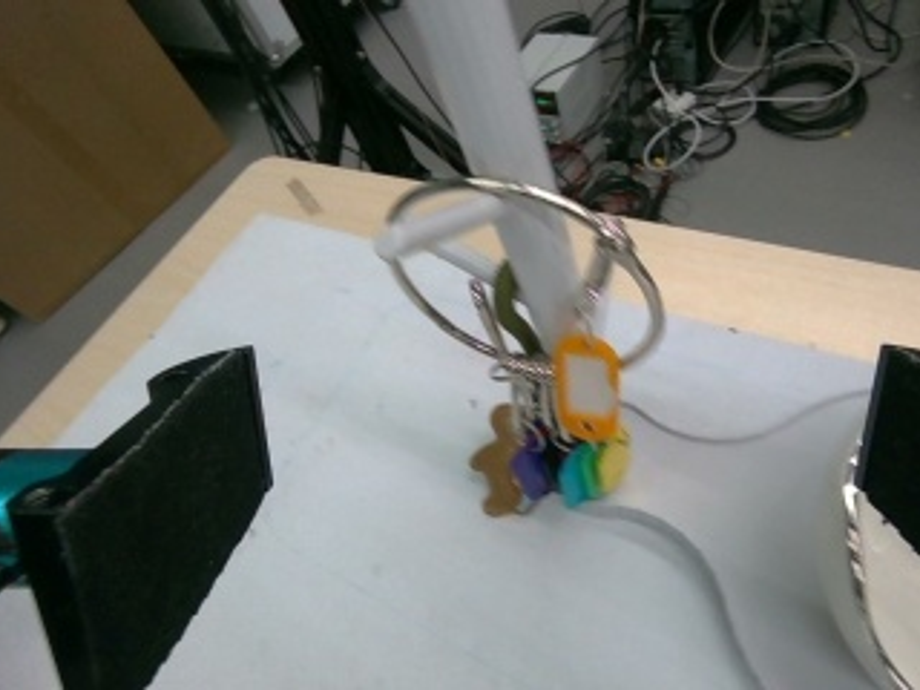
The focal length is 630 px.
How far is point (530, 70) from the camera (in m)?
1.39
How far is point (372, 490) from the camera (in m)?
0.34
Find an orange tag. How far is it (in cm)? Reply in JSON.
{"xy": [585, 357], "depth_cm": 20.5}
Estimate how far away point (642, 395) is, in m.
0.33
